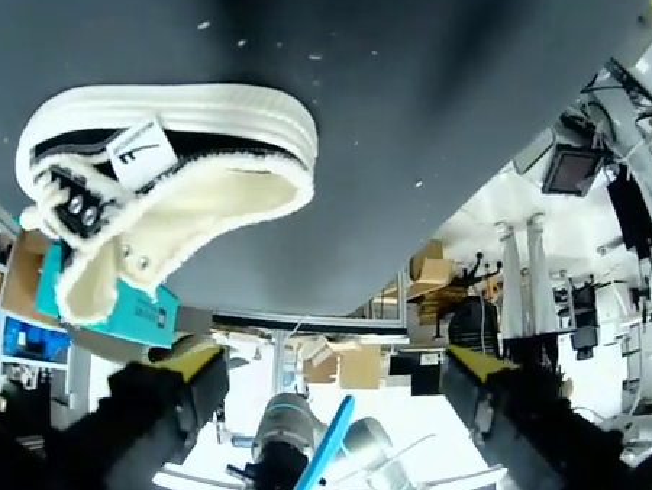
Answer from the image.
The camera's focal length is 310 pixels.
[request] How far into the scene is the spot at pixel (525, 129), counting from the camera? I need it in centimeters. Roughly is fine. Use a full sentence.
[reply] Along the camera's viewing axis, the spot at pixel (525, 129) is 16 centimetres out.
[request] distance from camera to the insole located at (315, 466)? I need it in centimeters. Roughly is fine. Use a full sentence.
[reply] As far as I can tell, the insole located at (315, 466) is 17 centimetres from the camera.
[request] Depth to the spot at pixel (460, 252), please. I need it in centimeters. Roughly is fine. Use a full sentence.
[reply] The distance from the camera to the spot at pixel (460, 252) is 233 centimetres.
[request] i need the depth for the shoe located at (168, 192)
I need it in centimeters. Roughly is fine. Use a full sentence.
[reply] From the lens, the shoe located at (168, 192) is about 14 centimetres away.
